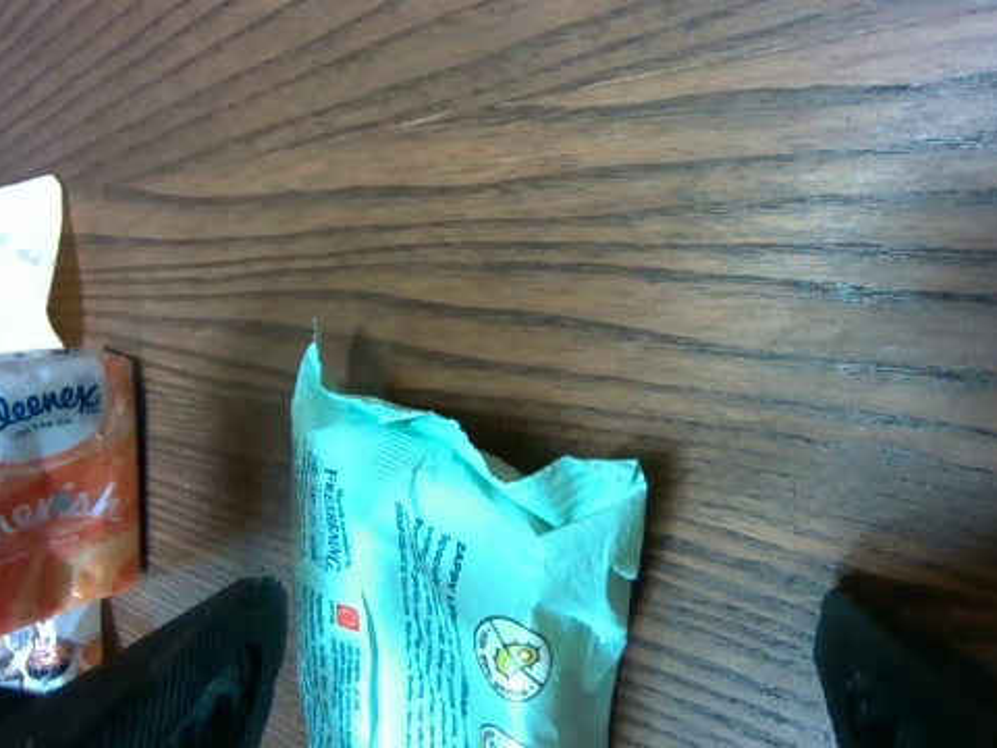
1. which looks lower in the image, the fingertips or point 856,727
Point 856,727 is lower in the image.
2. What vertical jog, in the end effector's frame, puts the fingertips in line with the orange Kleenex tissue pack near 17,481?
For the arm to point straight at the orange Kleenex tissue pack near 17,481, its up/down shift in the tool frame is 2.9 cm down.
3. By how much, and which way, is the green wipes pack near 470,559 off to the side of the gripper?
Close to 1.3 cm to the left.
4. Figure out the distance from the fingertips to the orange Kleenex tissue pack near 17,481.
About 16.4 cm from the orange Kleenex tissue pack near 17,481.
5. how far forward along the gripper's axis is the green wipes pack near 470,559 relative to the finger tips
About 1.3 cm, forward only.
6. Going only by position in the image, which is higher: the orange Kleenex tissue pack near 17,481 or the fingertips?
In the image, the orange Kleenex tissue pack near 17,481 appears higher than the fingertips.
